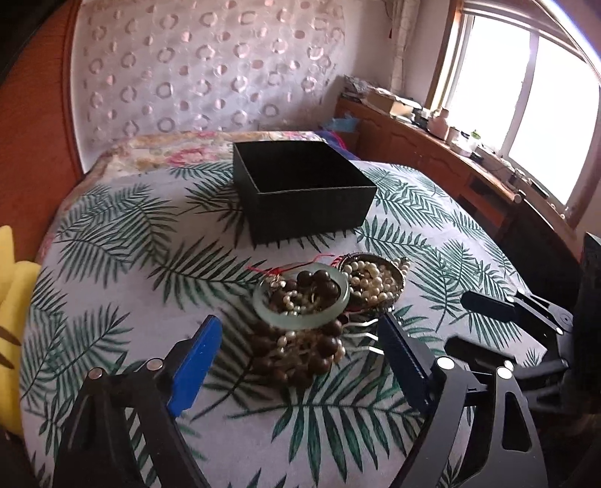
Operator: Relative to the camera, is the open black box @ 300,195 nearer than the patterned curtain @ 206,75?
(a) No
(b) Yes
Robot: b
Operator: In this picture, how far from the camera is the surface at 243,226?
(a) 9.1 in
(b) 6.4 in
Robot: a
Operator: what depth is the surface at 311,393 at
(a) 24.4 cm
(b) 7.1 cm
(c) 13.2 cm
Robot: c
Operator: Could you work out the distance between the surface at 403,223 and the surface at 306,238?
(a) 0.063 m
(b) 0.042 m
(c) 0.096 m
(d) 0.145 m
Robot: d
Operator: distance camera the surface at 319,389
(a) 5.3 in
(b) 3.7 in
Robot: a
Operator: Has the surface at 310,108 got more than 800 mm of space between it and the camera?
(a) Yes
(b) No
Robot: a
